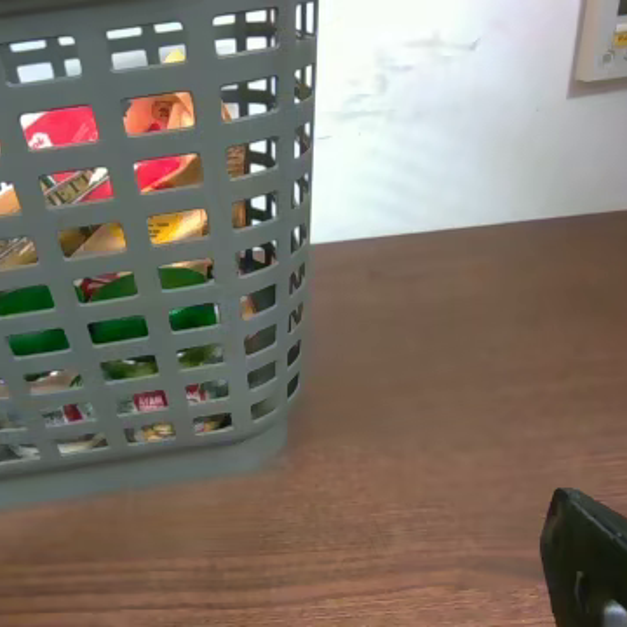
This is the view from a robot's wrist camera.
**To point the jaws dead-on at the basket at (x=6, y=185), how much should they move horizontally and vertically in the tool frame? Tell me briefly.**
9.7 centimetres left and 2.5 centimetres up.

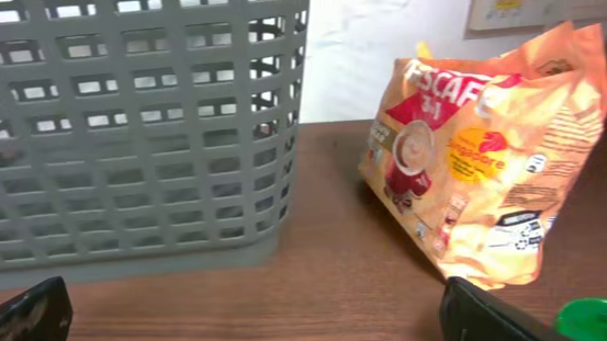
**To point the jaws dead-on at the basket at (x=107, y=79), how much should they move horizontally and vertically in the tool frame? Tell me briefly.**
9.4 centimetres left and 2.9 centimetres up.

